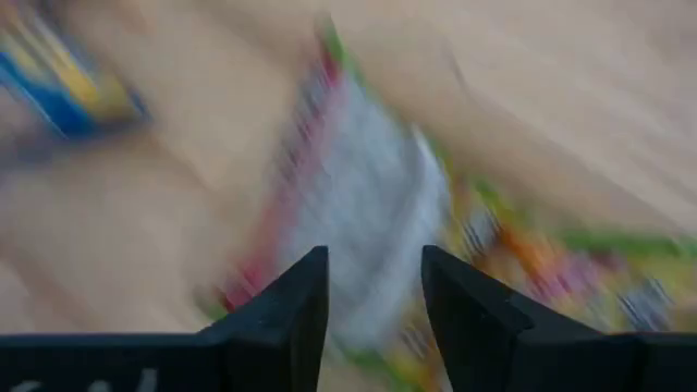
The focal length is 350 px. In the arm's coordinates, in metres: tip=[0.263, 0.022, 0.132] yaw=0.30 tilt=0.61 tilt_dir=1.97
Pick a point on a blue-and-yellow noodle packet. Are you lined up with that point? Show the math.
Blue-and-yellow noodle packet: pixel (59, 102)
Going straight down, the gripper lands at: (375, 276)
Error right in the picture ≈ -0.249 m
Error up in the picture ≈ 0.132 m
Picture right, in the arm's axes = (cos(yaw), sin(yaw)) = (cos(0.30), sin(0.30)) = (0.955, 0.296)
Picture up, in the arm's axes = (-sin(yaw), cos(yaw)) = (-0.296, 0.955)
Move = error right × picture right + error up × picture up = -0.249 × (0.955, 0.296) + 0.132 × (-0.296, 0.955) = (-0.277, 0.052) m
Target = tip + move = (0.263, 0.022) + (-0.277, 0.052) = (-0.014, 0.074) m
Distance to move = √((-0.277)² + 0.052²) = 0.282 m
Lined up (within 0.02 m)? 0.282 ≥ 0.02, so no
